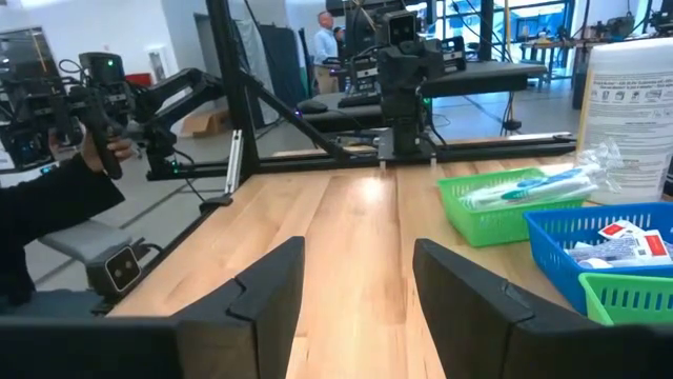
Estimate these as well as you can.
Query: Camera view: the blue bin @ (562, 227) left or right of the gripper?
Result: Right
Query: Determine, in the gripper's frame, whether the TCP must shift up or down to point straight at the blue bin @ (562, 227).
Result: Down
